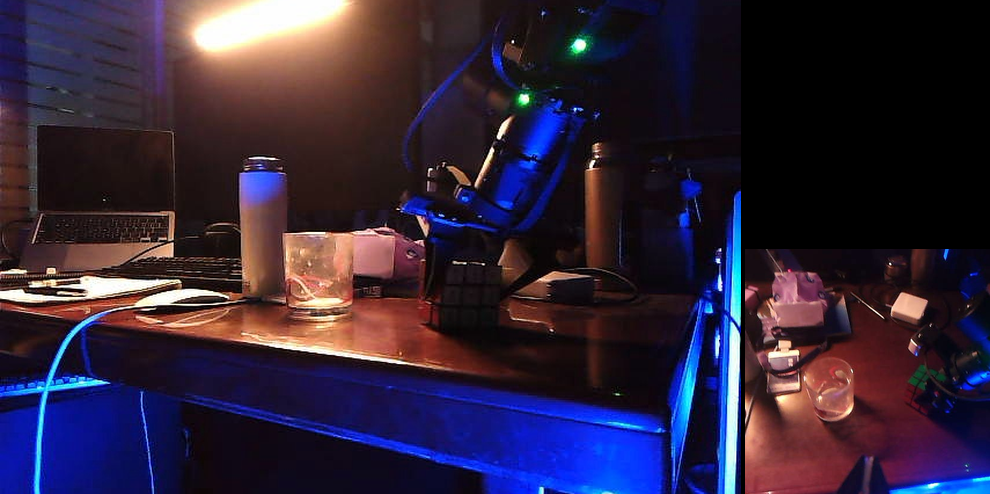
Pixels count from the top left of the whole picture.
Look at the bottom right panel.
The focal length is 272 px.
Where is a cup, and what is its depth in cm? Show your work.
Location: (828, 395)
Endpoints: (829, 356), (829, 421)
Span in the image = 421 - 356 = 65 px
Physical span ≈ 11.6 cm
Depth = focal length * physical span / span in the image = 272 * 11.6 / 65 = 48.5 cm
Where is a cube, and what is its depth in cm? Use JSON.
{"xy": [919, 389], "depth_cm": 48.1}
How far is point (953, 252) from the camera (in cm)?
103.7
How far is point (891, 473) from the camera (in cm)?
44.4
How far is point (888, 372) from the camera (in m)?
0.579
